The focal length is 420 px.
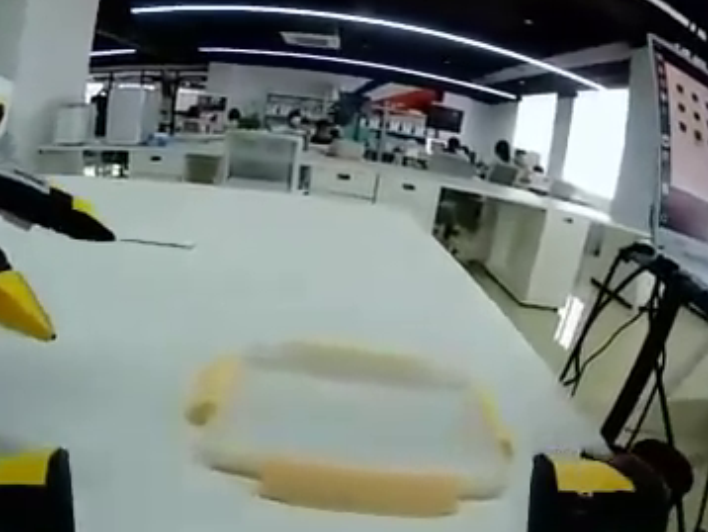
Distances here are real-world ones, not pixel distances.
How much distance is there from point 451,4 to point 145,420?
491.3 centimetres

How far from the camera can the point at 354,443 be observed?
0.26 metres

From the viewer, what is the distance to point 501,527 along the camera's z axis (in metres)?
0.20

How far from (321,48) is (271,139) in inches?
142.66

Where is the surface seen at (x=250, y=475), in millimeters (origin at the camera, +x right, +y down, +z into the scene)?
(-57, 122, 215)

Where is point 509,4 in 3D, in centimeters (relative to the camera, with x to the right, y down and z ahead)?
(172.0, -272.6, 355.4)

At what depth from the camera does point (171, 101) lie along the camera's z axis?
476.1cm

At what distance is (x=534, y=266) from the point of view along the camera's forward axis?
276.9 centimetres

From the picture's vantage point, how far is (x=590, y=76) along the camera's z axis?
4.72m

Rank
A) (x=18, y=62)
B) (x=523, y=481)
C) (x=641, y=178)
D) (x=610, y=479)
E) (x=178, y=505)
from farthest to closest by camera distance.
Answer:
(x=641, y=178), (x=18, y=62), (x=523, y=481), (x=178, y=505), (x=610, y=479)

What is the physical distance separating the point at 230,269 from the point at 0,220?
0.52m

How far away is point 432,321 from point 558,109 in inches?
239.93

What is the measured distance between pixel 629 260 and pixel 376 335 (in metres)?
0.28

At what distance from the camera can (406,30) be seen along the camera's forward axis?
4.98 metres

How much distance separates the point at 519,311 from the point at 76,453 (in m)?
2.97

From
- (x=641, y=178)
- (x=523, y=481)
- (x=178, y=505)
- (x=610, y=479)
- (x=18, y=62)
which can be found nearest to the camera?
(x=610, y=479)

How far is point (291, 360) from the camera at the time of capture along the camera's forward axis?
336 mm

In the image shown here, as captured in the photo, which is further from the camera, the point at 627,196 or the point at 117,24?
the point at 117,24

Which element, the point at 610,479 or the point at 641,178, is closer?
the point at 610,479

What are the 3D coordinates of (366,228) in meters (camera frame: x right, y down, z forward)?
(0.029, -0.081, 0.903)

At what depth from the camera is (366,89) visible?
532.4 centimetres

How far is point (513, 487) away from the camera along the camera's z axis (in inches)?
9.22

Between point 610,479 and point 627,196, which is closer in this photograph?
point 610,479
